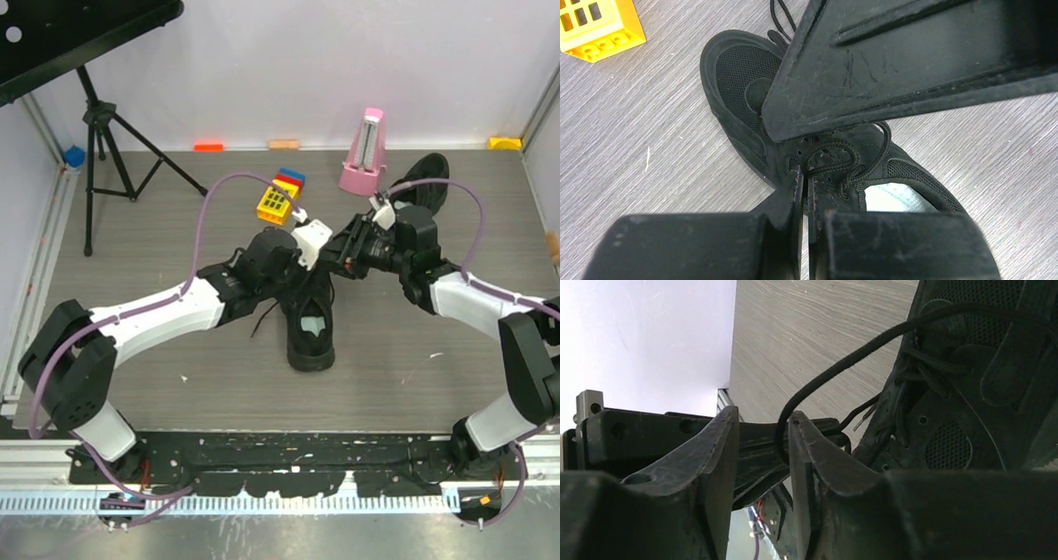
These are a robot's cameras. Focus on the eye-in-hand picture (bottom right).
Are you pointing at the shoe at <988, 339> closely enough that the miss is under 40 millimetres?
nope
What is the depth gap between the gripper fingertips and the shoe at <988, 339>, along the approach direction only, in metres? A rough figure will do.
about 0.02 metres
